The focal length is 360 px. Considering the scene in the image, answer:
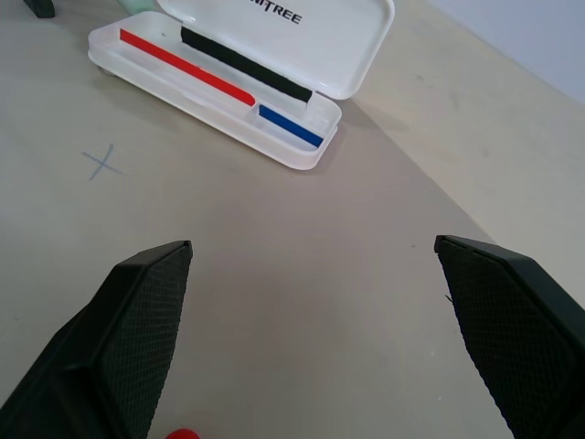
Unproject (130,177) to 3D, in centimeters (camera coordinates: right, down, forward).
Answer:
(-9.8, -2.6, 22.4)

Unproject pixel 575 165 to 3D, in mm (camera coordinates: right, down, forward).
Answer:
(324, -61, 401)

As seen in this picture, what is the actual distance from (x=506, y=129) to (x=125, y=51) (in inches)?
15.97

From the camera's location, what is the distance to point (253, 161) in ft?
0.874

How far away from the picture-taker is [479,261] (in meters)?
0.081

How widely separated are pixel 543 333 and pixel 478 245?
0.027m

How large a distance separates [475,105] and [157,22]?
36.6 centimetres

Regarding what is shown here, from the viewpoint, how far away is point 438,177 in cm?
31.8

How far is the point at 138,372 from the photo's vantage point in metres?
0.067

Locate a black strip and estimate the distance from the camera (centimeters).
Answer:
(242,67), 31.2 centimeters

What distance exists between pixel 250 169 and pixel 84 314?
205 millimetres

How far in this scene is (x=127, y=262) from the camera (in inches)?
3.03

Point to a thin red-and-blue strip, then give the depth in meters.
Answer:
(202, 74), 0.274 meters

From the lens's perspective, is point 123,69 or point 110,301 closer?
point 110,301

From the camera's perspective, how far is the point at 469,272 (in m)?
0.085

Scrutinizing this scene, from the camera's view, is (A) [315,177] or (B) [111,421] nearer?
(B) [111,421]

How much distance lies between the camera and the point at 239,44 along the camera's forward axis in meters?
0.306

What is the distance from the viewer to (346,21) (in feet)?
0.887
